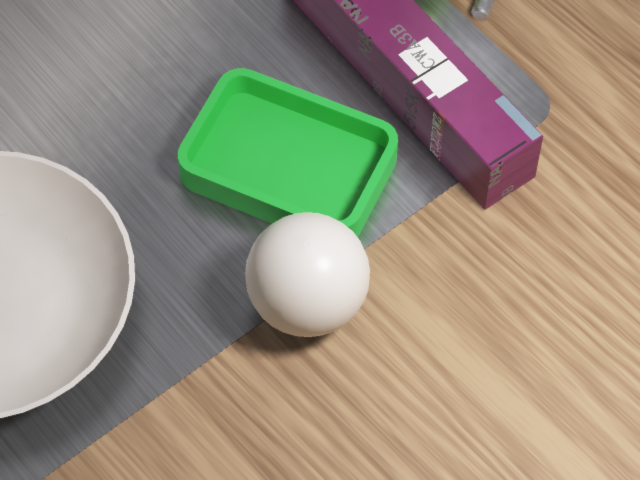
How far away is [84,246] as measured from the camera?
3.333 ft

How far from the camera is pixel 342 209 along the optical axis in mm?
1038

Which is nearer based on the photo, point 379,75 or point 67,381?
point 67,381

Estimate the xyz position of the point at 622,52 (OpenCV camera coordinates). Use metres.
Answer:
(0.181, -0.112, 1.098)

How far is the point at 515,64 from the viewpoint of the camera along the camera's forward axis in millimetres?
1093

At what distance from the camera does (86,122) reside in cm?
107.1

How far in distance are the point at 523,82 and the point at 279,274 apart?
22.4cm

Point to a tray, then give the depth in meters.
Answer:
(286,152), 1.057 meters

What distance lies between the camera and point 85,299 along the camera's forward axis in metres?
1.004

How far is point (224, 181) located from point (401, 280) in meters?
0.113

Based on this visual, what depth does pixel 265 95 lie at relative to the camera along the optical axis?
42.17 inches

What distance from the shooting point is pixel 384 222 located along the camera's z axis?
1038 mm

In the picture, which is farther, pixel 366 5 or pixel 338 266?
pixel 366 5

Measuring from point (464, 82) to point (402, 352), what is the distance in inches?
6.22

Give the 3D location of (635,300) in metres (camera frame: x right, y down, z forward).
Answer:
(0.174, 0.033, 1.014)

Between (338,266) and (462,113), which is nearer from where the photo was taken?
(338,266)

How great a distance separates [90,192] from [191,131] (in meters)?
0.071

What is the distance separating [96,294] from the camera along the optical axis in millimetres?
1001
